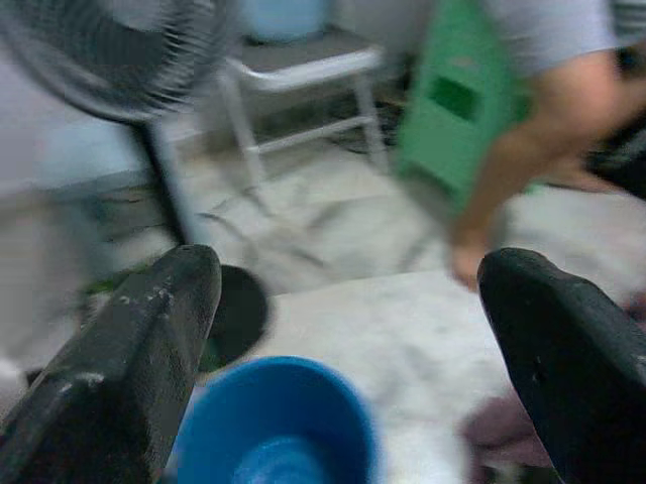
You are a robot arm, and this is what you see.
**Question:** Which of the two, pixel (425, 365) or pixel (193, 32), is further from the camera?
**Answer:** pixel (425, 365)

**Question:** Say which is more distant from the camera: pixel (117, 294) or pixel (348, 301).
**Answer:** pixel (348, 301)

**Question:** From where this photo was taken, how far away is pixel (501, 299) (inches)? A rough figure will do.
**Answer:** ~4 inches

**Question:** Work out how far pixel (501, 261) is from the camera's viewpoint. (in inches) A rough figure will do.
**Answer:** ~4 inches

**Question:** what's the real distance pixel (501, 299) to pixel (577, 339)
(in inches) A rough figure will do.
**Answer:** ~1 inch

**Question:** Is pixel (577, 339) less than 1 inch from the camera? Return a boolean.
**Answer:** false

